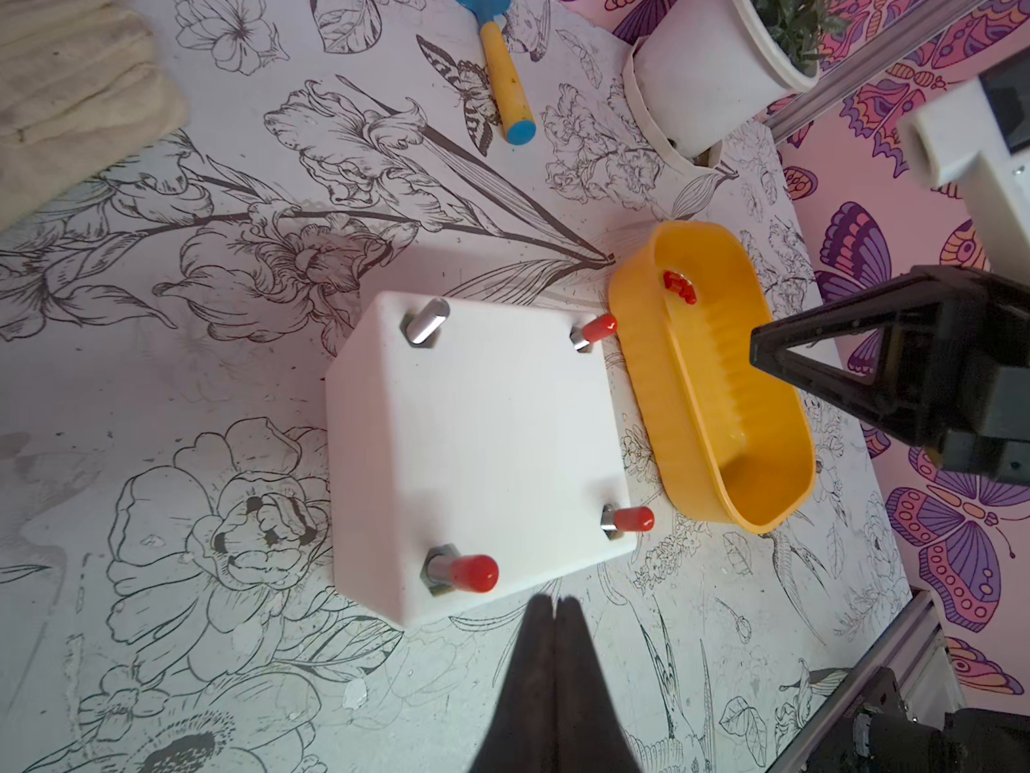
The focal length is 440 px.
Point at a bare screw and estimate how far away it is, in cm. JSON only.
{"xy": [425, 320], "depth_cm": 15.7}
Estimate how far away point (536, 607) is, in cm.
9.0
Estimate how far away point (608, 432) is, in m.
0.206
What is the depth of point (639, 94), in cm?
48.5
